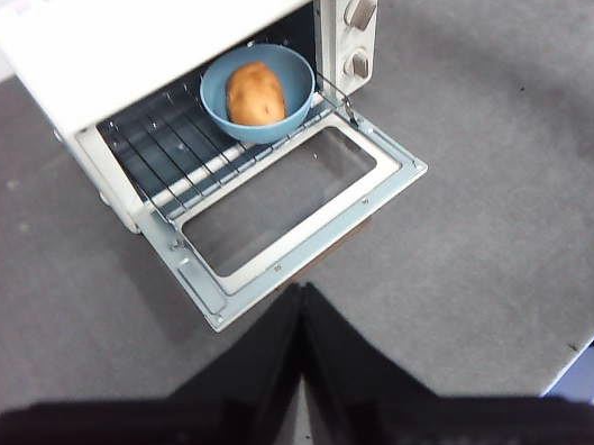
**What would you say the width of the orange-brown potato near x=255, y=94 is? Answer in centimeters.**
~6.3 centimeters

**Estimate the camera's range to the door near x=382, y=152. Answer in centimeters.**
~59.1 centimeters

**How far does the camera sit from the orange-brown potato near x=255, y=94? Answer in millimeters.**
~553 millimeters

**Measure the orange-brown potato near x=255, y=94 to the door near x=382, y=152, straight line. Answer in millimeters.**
~160 millimeters

